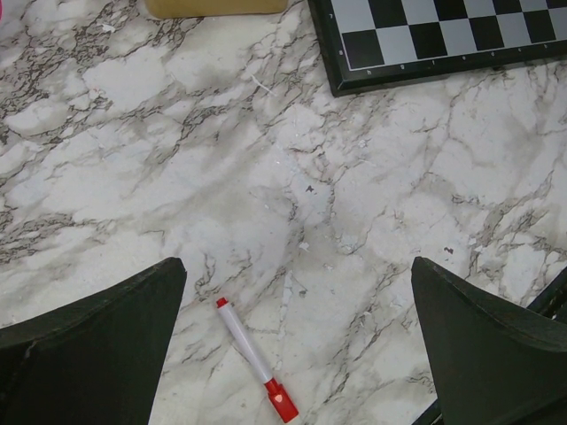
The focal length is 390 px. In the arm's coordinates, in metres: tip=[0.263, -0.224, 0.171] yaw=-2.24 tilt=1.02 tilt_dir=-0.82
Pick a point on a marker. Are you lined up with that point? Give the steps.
Marker: at (282, 402)
Where the gripper would land if lowered straight down: (257, 267)
Gap right in the picture ≈ 0.020 m
Gap up in the picture ≈ -0.101 m
Picture right, in the arm's axes = (cos(yaw), sin(yaw)) = (cos(-2.24), sin(-2.24)) = (-0.620, -0.784)
Picture up, in the arm's axes = (-sin(yaw), cos(yaw)) = (0.784, -0.620)
Move = gap right · picture right + gap up · picture up = 0.020 · (-0.620, -0.784) + (-0.101) · (0.784, -0.620) = (-0.092, 0.047) m
Goal = tip + move = (0.263, -0.224) + (-0.092, 0.047) = (0.171, -0.177) m
Distance to move = √((-0.092)² + 0.047²) = 0.103 m
Lined up (within 0.02 m)? 0.103 ≥ 0.02, so no
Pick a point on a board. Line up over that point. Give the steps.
Board: at (393, 42)
Where the gripper would land if lowered straight down: (257, 267)
Gap right in the picture ≈ 0.111 m
Gap up in the picture ≈ 0.191 m
Picture right, in the arm's axes = (cos(yaw), sin(yaw)) = (cos(-2.24), sin(-2.24)) = (-0.620, -0.784)
Picture up, in the arm's axes = (-sin(yaw), cos(yaw)) = (0.784, -0.620)
Move = gap right · picture right + gap up · picture up = 0.111 · (-0.620, -0.784) + 0.191 · (0.784, -0.620) = (0.081, -0.205) m
Goal = tip + move = (0.263, -0.224) + (0.081, -0.205) = (0.344, -0.429) m
Distance to move = √(0.081² + (-0.205)²) = 0.220 m
Lined up before the move (within 0.02 m)? 0.220 ≥ 0.02, so no
